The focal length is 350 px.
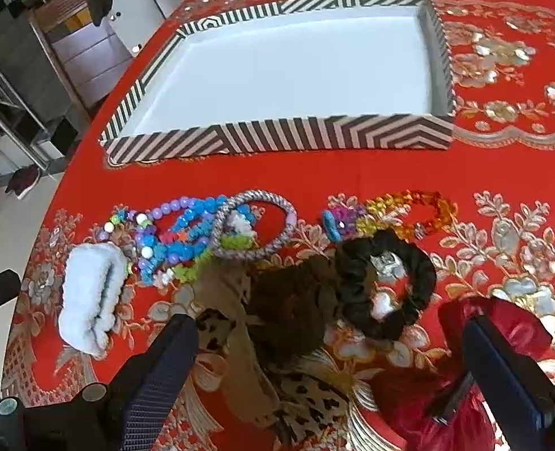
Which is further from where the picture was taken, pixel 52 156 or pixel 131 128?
pixel 52 156

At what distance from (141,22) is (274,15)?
63.4 cm

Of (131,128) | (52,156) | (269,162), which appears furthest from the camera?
(52,156)

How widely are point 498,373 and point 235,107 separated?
0.315 meters

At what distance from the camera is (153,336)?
231 millimetres

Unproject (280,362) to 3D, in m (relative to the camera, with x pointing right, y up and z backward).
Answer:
(0.000, -0.078, -0.190)

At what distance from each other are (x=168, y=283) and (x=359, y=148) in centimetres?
17.6

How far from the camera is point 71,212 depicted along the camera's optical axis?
0.338 meters

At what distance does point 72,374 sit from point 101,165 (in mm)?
228

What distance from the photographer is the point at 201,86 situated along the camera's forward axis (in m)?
0.371

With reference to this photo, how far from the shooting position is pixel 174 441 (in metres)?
0.189

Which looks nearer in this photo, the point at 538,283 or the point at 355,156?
the point at 538,283

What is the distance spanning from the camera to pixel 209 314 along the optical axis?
0.733 feet

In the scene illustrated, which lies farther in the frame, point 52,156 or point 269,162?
point 52,156

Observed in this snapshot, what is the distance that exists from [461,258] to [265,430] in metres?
0.158

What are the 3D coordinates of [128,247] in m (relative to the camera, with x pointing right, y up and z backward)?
(-0.129, -0.019, -0.281)

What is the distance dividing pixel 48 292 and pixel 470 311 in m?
0.358

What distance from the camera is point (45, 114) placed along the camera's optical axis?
74.85 inches

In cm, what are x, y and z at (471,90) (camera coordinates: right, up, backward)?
(17.0, 12.2, -26.1)

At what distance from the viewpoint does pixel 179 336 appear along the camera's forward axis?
0.102 m

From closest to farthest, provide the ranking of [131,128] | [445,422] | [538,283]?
[445,422] < [538,283] < [131,128]

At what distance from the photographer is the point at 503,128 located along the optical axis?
9.12 inches

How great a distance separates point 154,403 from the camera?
82 millimetres
